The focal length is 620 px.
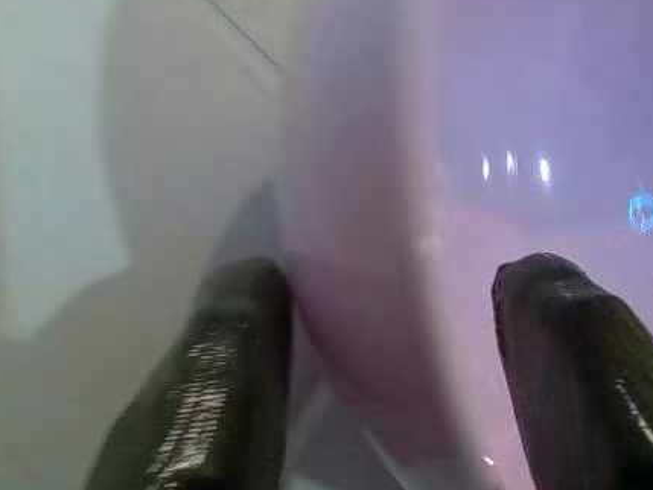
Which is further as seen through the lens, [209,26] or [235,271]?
[209,26]

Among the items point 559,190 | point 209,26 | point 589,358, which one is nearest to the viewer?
point 589,358

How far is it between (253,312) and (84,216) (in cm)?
4.9

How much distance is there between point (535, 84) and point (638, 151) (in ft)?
0.120

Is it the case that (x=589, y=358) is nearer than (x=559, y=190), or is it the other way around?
(x=589, y=358)

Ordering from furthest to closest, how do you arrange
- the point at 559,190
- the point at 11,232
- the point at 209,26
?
the point at 559,190 > the point at 209,26 > the point at 11,232

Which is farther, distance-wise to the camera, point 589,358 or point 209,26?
point 209,26

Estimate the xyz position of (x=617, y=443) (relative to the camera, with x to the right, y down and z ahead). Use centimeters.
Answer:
(3.0, 2.0, 6.1)

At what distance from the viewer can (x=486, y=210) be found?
0.174 metres

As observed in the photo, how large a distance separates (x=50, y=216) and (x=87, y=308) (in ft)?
0.054

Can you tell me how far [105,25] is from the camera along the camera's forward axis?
0.120m

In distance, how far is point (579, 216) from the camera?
0.180 m

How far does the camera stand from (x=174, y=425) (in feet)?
0.202

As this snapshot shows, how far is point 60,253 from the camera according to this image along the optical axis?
0.104 meters

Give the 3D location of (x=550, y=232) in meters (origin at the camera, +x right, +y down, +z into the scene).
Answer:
(0.067, -0.004, 0.180)

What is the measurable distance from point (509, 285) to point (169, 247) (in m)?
0.060

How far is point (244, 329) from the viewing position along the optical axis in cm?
7.2

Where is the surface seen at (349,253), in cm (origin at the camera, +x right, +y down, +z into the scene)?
(0.3, 0.1, 8.0)

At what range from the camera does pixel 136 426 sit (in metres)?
0.062

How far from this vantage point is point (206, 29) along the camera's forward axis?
13.1 cm

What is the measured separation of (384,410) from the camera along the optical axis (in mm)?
83

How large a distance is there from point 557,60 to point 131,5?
0.110m
